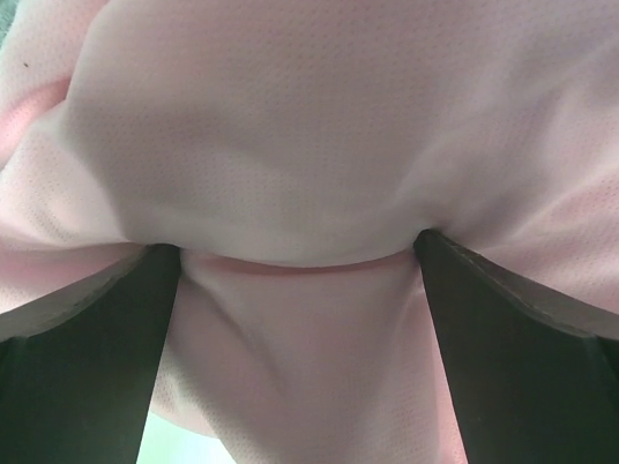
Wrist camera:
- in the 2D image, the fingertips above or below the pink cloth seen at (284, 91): below
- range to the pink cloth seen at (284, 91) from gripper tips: 6.3 cm
